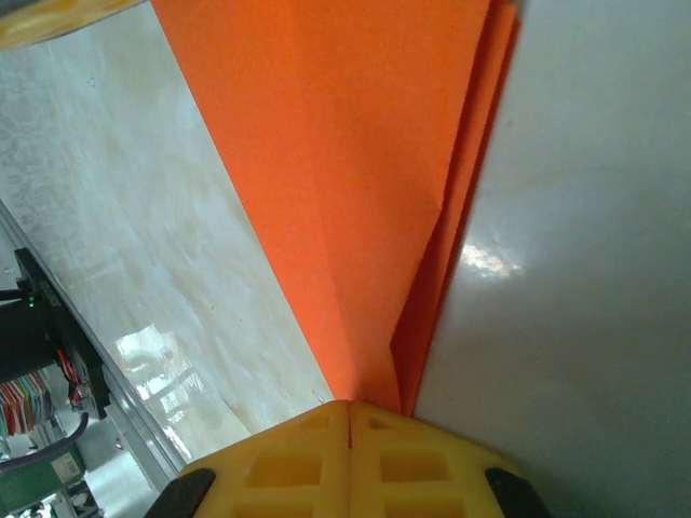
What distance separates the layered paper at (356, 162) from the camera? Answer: ~7.1 cm.
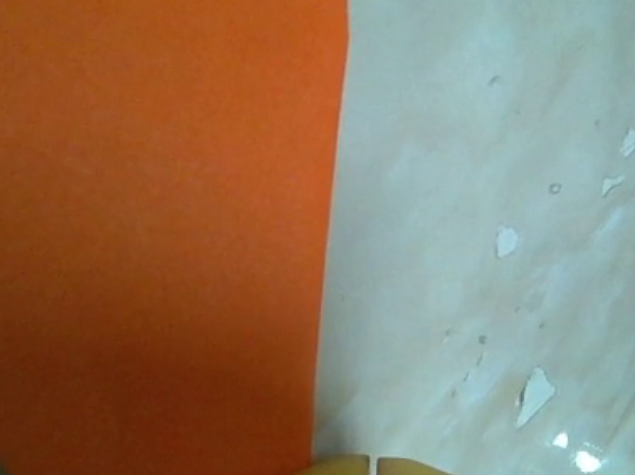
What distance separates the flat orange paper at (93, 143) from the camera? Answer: ~5.7 cm.
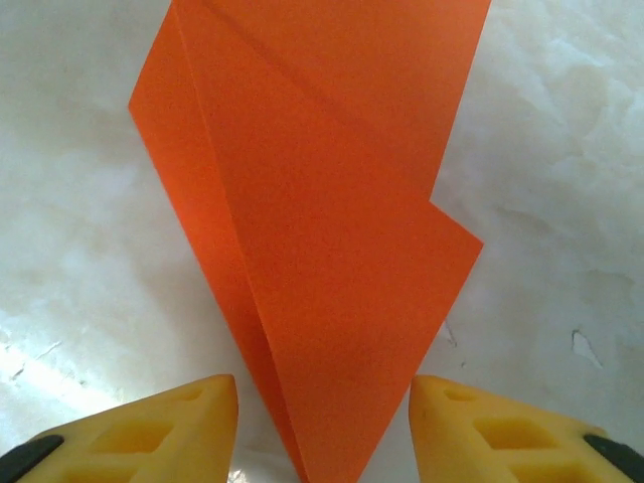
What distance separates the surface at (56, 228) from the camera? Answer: ~11.2 cm.
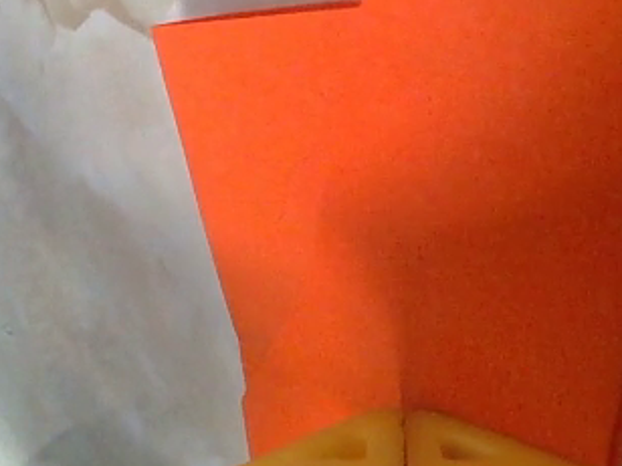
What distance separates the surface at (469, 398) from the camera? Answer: ~8.4 cm.
